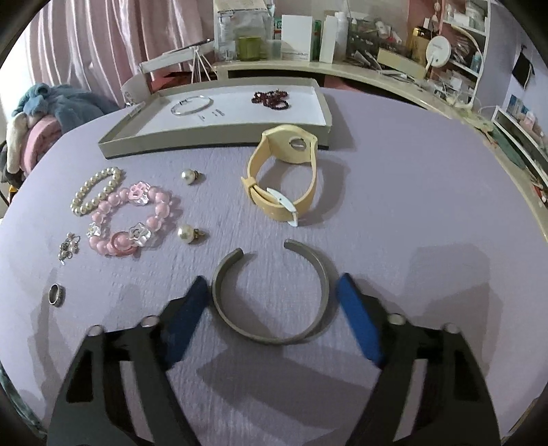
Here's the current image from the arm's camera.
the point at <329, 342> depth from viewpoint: 10.1 cm
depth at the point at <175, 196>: 16.6 cm
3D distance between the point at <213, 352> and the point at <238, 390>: 2.6 cm
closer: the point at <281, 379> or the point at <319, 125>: the point at <281, 379>
